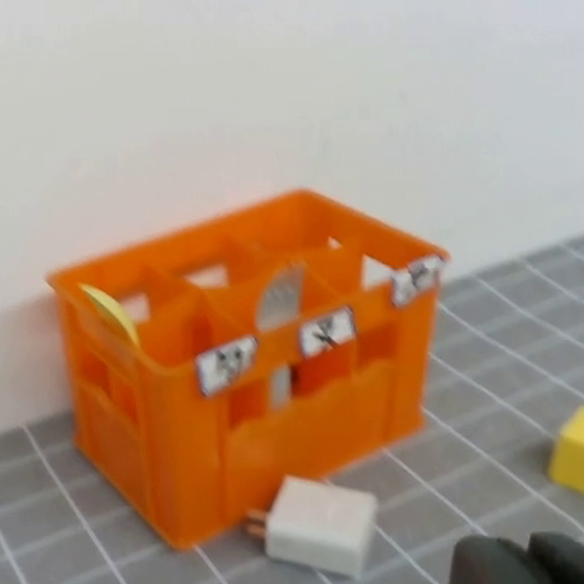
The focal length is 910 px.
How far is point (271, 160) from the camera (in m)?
0.627
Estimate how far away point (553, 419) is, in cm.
61.2
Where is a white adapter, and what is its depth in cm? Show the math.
Location: (322, 526)
Endpoints: (301, 565), (322, 481)
Apparent size = sqrt((322 - 301)**2 + (565 - 481)**2) = 87 px
Real size ~ 4.9 cm
Depth = focal length * real size / apparent size = 910 * 4.9 / 87 = 51.3 cm
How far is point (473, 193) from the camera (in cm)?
73.2
